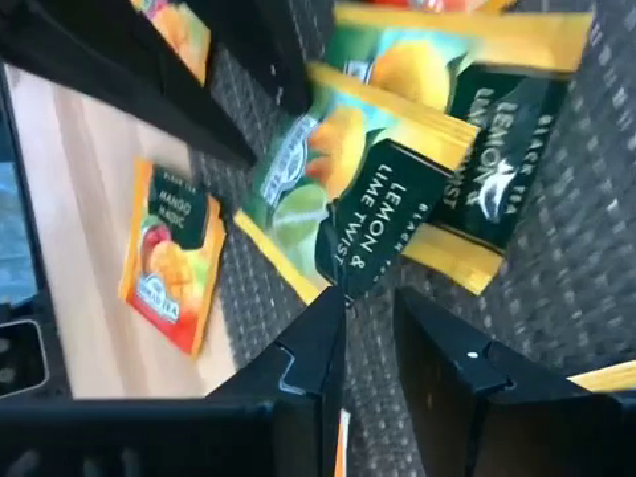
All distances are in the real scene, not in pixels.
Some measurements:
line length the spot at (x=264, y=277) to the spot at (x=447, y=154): 0.09 metres
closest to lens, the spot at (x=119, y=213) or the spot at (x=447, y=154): The spot at (x=447, y=154)
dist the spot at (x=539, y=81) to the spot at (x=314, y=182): 0.07 metres
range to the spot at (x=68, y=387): 0.28 metres
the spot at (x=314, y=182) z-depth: 0.14 metres
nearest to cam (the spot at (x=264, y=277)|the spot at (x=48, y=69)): The spot at (x=48, y=69)
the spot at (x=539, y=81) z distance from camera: 0.10 metres
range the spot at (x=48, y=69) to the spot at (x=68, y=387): 0.24 metres
